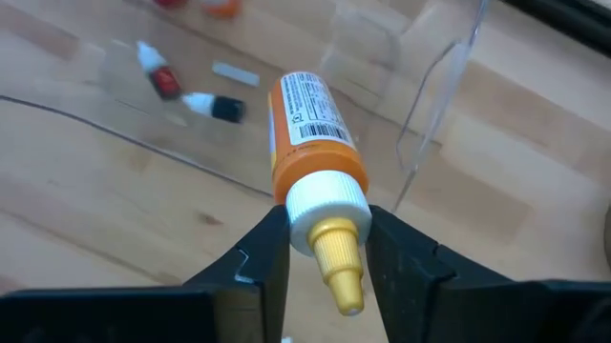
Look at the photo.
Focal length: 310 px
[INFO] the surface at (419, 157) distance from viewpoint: 26.9 cm.
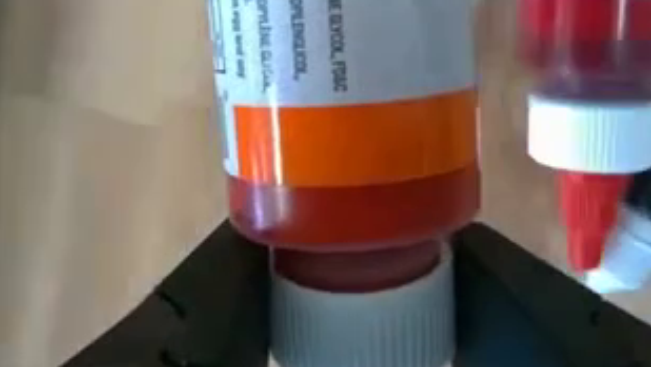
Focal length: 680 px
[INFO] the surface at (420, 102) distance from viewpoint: 7.8 cm.
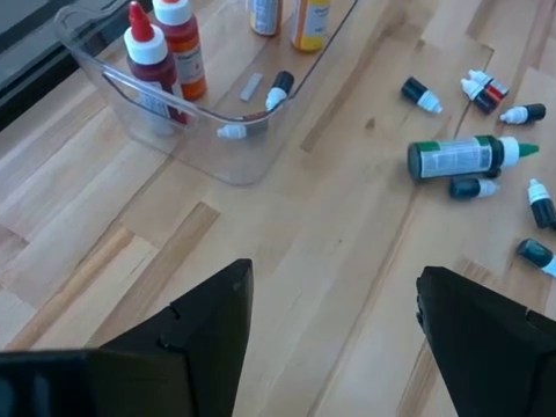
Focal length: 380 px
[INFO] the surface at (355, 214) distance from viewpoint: 33.5 cm.
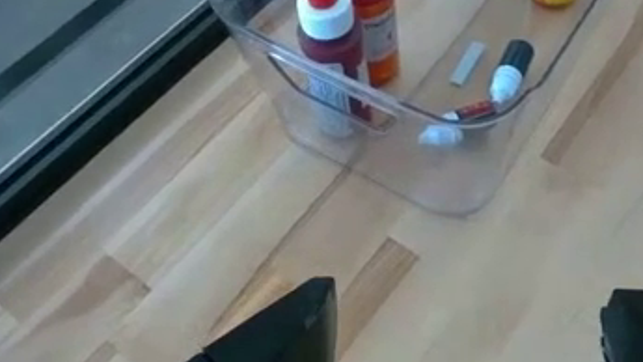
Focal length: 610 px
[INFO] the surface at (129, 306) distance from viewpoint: 35.8 cm.
